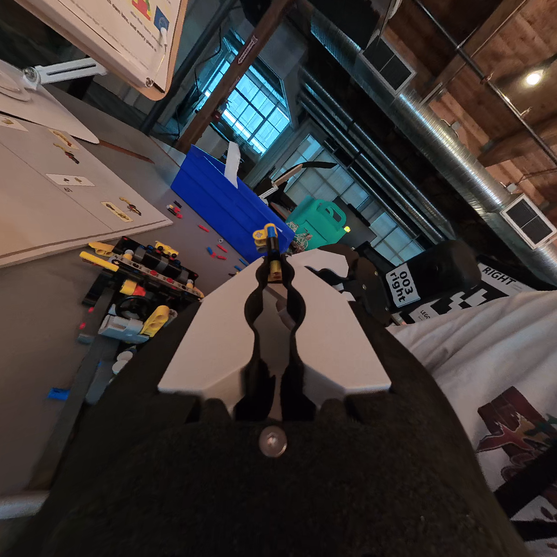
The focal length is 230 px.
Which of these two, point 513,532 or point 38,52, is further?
point 38,52

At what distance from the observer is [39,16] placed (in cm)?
24.5

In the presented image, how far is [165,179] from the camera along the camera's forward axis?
0.530 m

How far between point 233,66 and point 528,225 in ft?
15.520

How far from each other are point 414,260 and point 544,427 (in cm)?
21.2

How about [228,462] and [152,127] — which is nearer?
[228,462]

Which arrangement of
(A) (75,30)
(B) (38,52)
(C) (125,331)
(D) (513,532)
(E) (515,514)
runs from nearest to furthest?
(D) (513,532), (C) (125,331), (E) (515,514), (A) (75,30), (B) (38,52)

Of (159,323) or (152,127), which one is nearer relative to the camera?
(159,323)

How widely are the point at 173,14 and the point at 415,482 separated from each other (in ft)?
1.994

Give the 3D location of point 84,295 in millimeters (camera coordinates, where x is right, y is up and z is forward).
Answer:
(-155, -13, 187)

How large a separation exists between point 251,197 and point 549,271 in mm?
4600

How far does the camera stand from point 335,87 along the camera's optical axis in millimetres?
4761

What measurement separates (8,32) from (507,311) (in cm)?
437.7

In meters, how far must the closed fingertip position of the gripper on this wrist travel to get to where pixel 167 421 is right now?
0.111

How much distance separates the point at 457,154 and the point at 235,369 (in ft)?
13.361

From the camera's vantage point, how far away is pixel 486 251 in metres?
4.762

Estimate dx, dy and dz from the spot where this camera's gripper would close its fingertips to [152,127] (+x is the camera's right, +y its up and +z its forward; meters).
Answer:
(-0.372, 0.431, 0.536)

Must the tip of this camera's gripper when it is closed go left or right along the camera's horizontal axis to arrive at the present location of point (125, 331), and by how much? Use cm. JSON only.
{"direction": "left", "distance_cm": 9.2}

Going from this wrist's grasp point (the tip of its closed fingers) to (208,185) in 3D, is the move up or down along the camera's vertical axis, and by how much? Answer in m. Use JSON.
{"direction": "up", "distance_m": 0.181}

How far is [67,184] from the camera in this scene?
26.5cm

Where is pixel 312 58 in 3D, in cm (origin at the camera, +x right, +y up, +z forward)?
(68.3, 444.4, 472.0)

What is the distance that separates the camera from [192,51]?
623 mm

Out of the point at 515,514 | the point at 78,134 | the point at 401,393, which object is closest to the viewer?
the point at 401,393

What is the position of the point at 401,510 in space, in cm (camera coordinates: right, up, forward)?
(2.1, -4.1, 4.1)

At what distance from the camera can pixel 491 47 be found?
249.9cm

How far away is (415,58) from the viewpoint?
322.0 centimetres

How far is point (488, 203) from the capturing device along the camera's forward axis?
3138 millimetres
